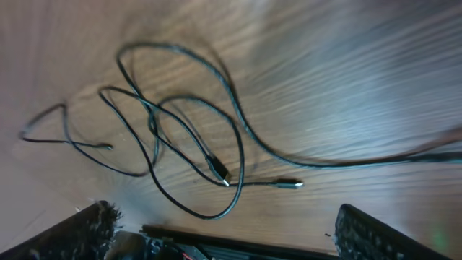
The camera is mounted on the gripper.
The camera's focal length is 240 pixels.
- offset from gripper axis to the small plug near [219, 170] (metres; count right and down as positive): (-0.014, 0.108)
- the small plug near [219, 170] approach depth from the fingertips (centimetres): 18.9
